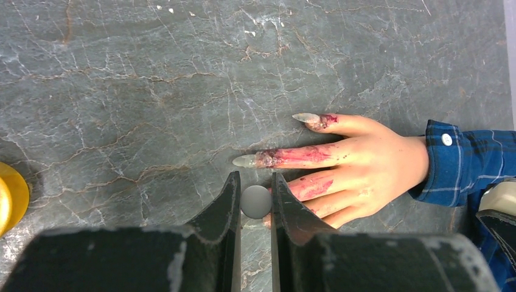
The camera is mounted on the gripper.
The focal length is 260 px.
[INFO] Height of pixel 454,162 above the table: 2 in
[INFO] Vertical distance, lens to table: 6 in
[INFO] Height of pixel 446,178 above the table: 2 in
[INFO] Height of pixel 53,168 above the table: 0 in
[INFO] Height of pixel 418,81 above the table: 0 in
